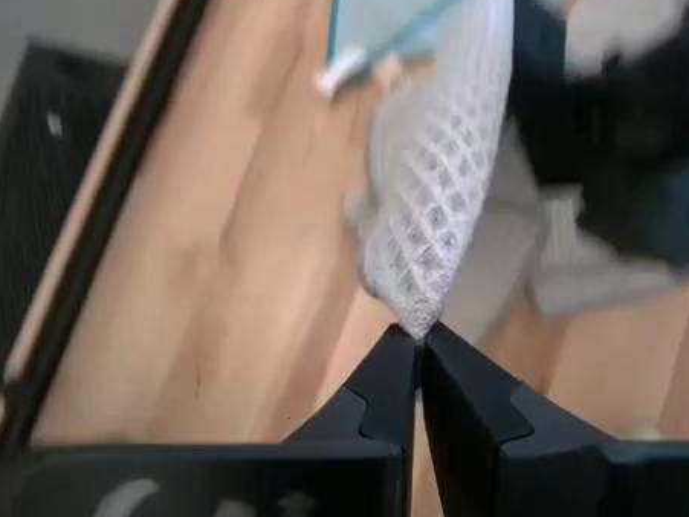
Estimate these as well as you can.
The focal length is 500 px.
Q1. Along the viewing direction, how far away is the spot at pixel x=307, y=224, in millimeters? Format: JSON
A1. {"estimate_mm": 434}

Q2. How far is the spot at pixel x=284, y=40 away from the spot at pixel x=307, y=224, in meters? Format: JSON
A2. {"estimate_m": 0.173}

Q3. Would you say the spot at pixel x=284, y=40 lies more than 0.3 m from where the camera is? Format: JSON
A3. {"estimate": true}

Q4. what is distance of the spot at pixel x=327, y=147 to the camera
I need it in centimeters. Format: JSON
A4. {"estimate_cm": 43.9}

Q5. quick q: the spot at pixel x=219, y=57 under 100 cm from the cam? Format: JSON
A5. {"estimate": true}

